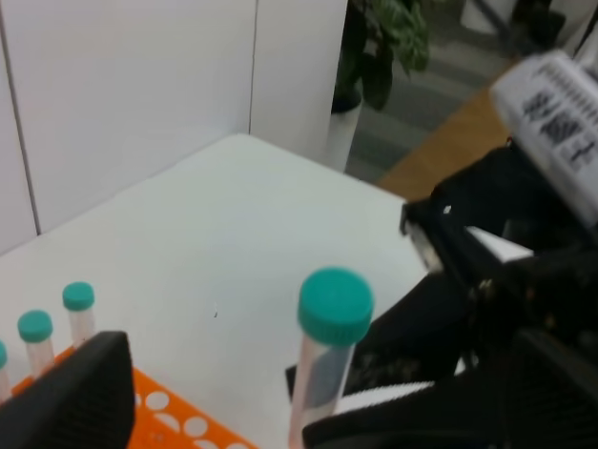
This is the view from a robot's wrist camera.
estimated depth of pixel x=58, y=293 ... 20.0 in.
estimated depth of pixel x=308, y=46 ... 35.6 in.
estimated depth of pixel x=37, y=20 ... 18.4 in.
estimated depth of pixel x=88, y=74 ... 21.2 in.
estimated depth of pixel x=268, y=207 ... 26.0 in.
